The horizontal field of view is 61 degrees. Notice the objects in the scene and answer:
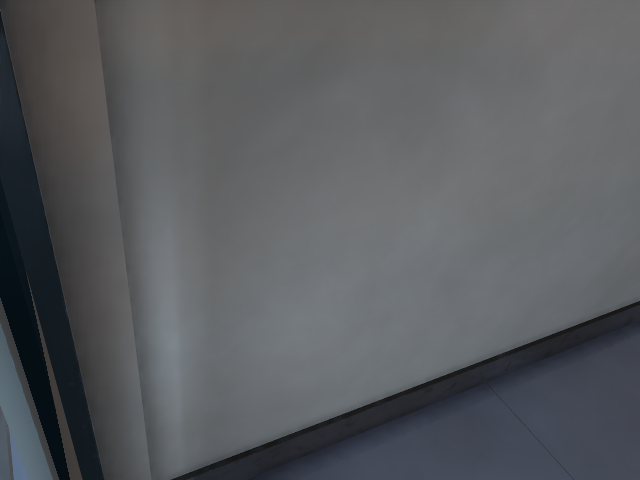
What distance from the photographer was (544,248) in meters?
1.081

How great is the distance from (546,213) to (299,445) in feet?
2.137

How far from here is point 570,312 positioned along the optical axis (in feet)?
4.414

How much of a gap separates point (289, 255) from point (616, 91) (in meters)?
0.590

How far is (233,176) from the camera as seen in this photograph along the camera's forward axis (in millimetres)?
628

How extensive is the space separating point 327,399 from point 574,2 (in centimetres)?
77.0

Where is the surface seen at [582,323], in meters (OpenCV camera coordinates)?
(0.684, 0.217, 1.420)

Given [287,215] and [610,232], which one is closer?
[287,215]

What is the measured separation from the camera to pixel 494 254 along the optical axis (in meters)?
1.006

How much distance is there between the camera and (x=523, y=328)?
1.272 metres

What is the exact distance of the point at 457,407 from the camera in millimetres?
1271

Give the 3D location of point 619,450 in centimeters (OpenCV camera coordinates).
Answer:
(67.9, 47.7, 123.6)

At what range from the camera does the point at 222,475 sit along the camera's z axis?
1014 mm

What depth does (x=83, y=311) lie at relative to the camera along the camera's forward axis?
21.42 inches

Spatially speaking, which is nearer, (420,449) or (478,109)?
(478,109)

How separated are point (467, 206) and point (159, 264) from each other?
1.606 feet

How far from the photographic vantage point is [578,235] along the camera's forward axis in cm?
111.5

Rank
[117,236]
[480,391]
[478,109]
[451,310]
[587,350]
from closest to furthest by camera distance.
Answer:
[117,236] → [478,109] → [451,310] → [480,391] → [587,350]

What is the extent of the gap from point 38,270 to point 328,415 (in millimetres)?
762

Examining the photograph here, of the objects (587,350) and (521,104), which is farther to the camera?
(587,350)

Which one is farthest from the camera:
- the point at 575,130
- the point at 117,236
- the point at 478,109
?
the point at 575,130

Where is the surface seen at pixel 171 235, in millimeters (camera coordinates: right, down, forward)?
(-174, -5, 638)

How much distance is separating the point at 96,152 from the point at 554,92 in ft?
2.140
